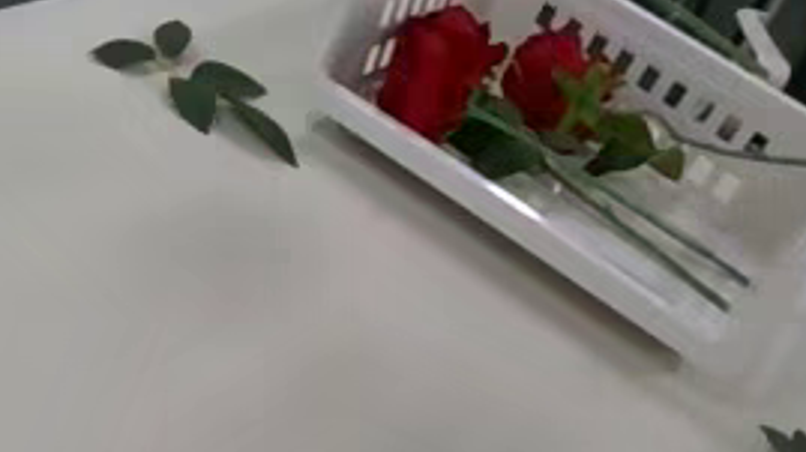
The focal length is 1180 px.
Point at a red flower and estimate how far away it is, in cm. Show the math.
Location: (432, 73)
Opposite edges: (398, 41), (473, 91)
Apparent size = √((473 - 398)² + (91 - 41)²) = 90 px
True size ≈ 6.3 cm
Distance = focal length · true size / apparent size = 1180 · 6.3 / 90 = 82.6 cm
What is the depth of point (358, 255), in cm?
73.4
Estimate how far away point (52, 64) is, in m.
0.78
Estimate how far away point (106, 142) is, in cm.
72.9
